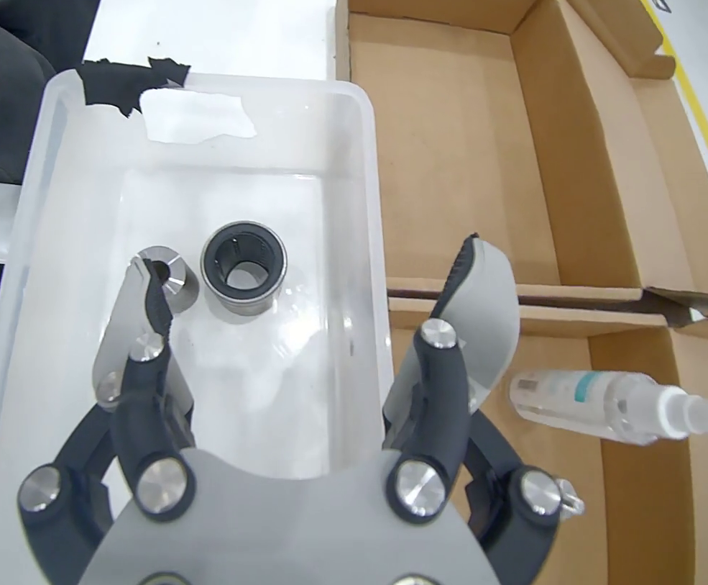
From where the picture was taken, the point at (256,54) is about 31 cm away.
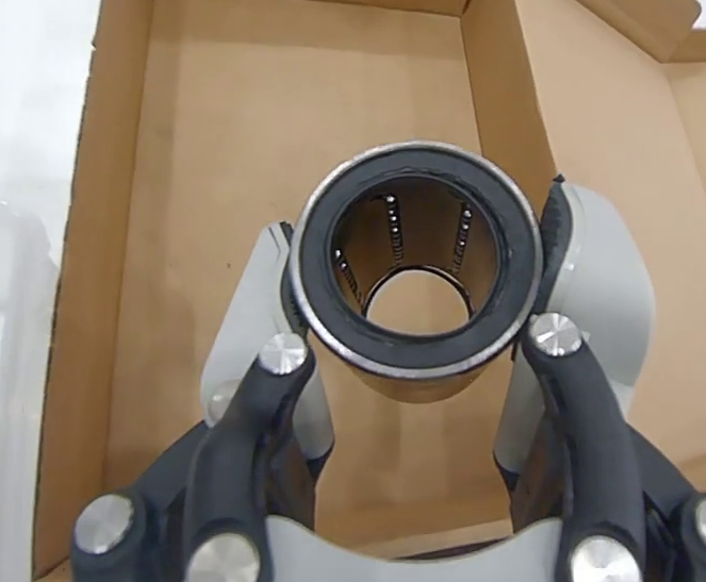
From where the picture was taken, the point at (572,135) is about 26 cm away.
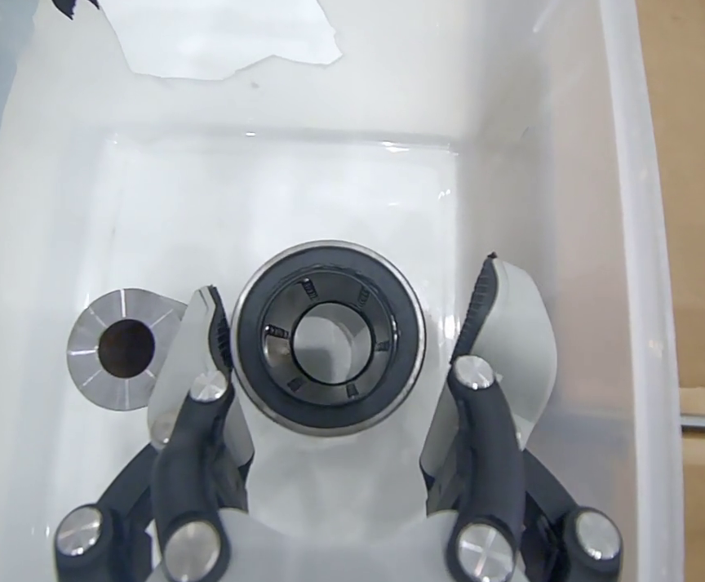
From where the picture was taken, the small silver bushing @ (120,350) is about 12 cm away.
